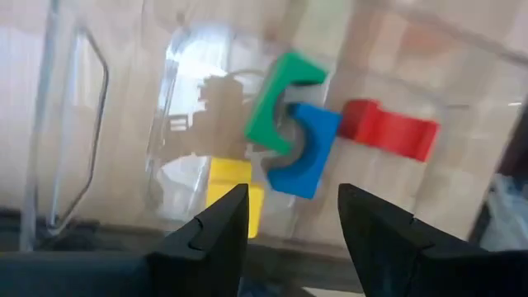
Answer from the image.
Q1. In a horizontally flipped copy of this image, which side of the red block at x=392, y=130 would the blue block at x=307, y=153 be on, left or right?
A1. Right.

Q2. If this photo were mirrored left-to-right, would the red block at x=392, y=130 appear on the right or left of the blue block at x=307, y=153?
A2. Left.

